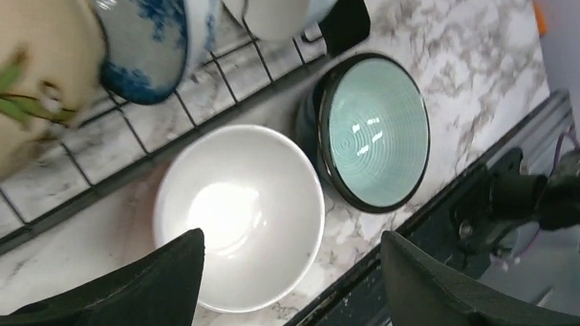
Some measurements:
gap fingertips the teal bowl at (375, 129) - 20 cm
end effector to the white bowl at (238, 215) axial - 9 cm
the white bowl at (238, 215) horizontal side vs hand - left
